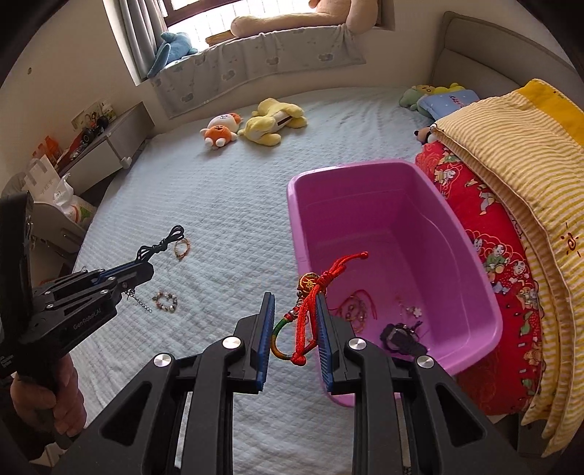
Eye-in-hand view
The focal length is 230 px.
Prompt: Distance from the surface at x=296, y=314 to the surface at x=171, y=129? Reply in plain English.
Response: The estimated distance from the surface at x=296, y=314 to the surface at x=171, y=129 is 56.0 inches.

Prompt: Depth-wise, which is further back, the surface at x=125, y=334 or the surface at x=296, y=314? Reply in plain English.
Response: Ranking the surface at x=125, y=334 and the surface at x=296, y=314 by depth, the farther comes out as the surface at x=125, y=334.

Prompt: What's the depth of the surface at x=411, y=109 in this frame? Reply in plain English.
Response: The distance from the camera to the surface at x=411, y=109 is 32.0 inches.

